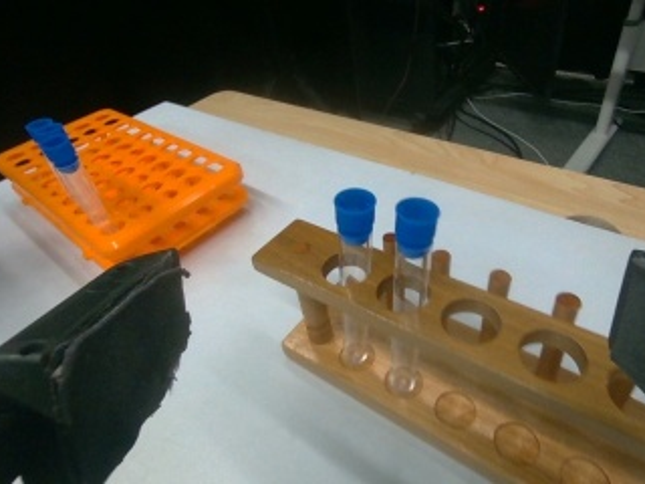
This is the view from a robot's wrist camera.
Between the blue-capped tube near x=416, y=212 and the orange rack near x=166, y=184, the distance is 256mm.
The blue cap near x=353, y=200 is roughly 15mm across.
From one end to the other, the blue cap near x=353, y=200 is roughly 21mm.
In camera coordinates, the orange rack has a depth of 348mm.
